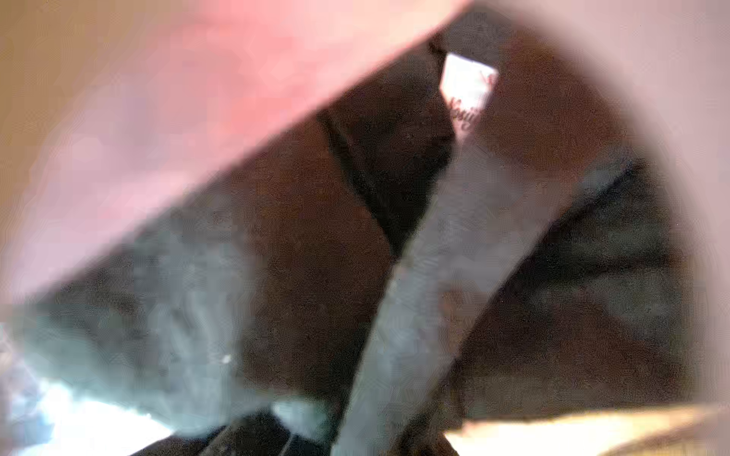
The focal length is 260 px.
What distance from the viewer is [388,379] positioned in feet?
0.186

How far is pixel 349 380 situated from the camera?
0.073 metres

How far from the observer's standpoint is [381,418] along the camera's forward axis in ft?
0.186

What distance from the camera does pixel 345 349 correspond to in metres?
0.074

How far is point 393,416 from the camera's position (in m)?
0.057

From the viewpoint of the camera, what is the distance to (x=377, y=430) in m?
0.056
